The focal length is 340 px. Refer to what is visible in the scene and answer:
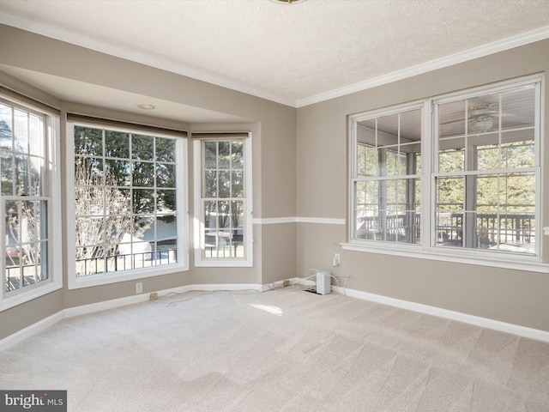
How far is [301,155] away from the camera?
5.01 metres

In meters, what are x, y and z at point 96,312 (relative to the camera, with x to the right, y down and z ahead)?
(-1.95, 1.17, 3.74)

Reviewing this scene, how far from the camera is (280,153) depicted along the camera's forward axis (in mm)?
4867

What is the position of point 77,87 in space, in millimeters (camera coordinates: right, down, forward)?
(-1854, -1111, 3213)

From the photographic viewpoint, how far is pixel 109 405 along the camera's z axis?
208cm

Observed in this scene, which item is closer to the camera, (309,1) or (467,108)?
(309,1)

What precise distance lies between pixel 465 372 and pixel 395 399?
2.31ft

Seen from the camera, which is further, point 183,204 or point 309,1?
point 183,204

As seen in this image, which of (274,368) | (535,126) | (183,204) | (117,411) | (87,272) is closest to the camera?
(117,411)

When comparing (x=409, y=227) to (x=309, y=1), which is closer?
(x=309, y=1)

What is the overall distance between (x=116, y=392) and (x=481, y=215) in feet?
11.6

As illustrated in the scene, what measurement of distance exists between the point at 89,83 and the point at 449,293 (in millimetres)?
4089

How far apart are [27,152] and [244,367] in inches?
111

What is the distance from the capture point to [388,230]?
4.21 meters

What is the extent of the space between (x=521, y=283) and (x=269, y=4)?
3.25 meters

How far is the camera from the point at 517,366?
254 centimetres

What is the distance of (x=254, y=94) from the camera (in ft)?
14.8

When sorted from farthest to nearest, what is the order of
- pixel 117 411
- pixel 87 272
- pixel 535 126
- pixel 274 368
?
pixel 87 272, pixel 535 126, pixel 274 368, pixel 117 411

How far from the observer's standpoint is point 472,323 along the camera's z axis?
3396 millimetres

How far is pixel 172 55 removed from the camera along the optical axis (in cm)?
345

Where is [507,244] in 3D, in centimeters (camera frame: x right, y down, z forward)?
(225, 37, 329)

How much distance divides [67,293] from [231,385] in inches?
92.2

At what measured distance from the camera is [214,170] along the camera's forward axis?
472 centimetres
